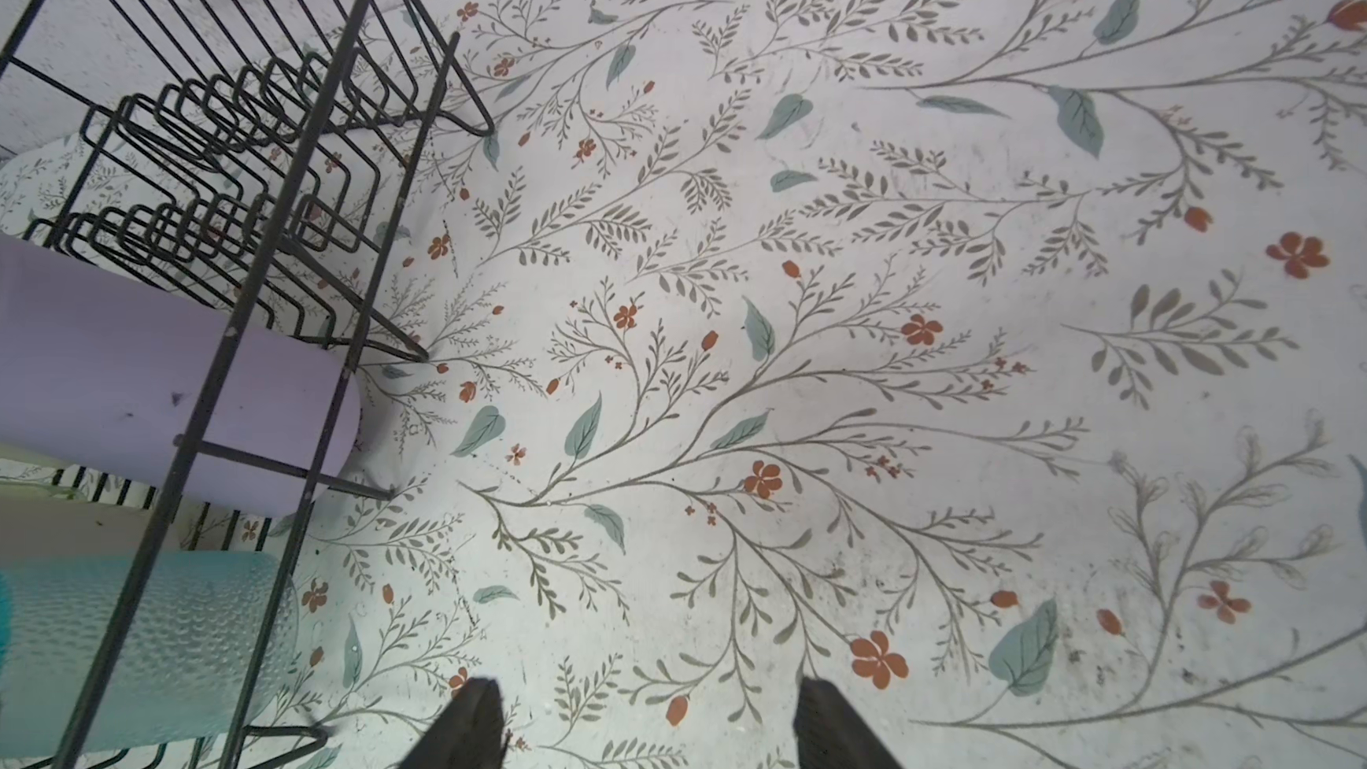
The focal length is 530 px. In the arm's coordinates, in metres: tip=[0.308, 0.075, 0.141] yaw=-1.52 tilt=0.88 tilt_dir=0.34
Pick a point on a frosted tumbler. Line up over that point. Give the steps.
Frosted tumbler: pixel (27, 643)
Spot straight below the gripper: (751, 662)
Error right in the picture: about -0.222 m
Error up in the picture: about 0.009 m
Picture right, in the arm's axes = (cos(yaw), sin(yaw)) = (cos(-1.52), sin(-1.52)) = (0.051, -0.999)
Picture up, in the arm's axes = (-sin(yaw), cos(yaw)) = (0.999, 0.051)
Move = error right * picture right + error up * picture up = -0.222 * (0.051, -0.999) + 0.009 * (0.999, 0.051) = (-0.002, 0.222) m
New position = tip + move = (0.308, 0.075) + (-0.002, 0.222) = (0.306, 0.297) m
Distance to move = sqrt((-0.002)^2 + 0.222^2) = 0.222 m
Already lined up (within 0.02 m)? 0.222 >= 0.02, so no
